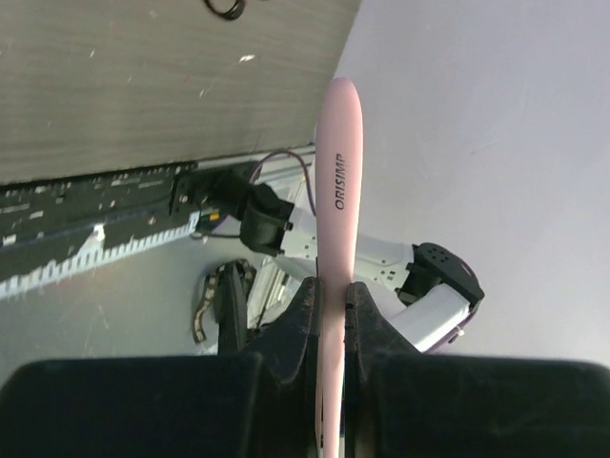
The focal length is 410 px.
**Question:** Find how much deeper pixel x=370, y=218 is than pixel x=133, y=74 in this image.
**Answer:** around 0.442 meters

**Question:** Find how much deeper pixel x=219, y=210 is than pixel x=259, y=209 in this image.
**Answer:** around 0.105 meters

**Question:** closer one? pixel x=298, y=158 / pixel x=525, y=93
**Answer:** pixel x=525, y=93

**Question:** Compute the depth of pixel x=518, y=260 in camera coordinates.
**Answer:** around 0.769 meters

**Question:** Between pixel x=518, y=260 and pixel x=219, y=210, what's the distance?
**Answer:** around 0.570 meters

